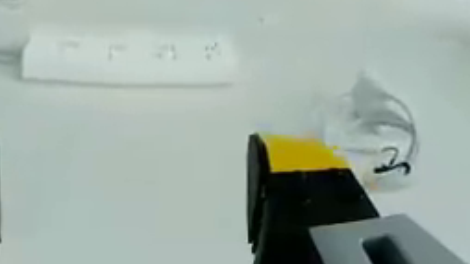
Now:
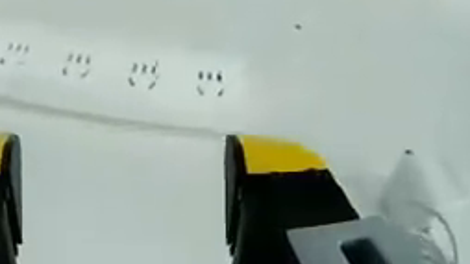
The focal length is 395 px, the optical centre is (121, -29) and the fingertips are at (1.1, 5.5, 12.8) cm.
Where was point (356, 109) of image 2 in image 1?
[325, 69]
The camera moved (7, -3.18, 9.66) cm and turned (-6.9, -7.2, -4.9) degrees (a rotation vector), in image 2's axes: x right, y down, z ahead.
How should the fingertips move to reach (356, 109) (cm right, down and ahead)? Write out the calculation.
Match in image 1: (325, 69)
Lens distortion: too large to triangulate
Depth by eye ≈ 27.4 cm
Right of the camera ≈ 19.7 cm
Down from the camera ≈ 11.6 cm
From the fingertips = (right, down, depth) - fingertips = (19.7, 11.6, 27.4) - (1.1, 5.5, 12.8) = (18.6, 6.1, 14.6) cm
Would the fingertips close on that exact spot? no
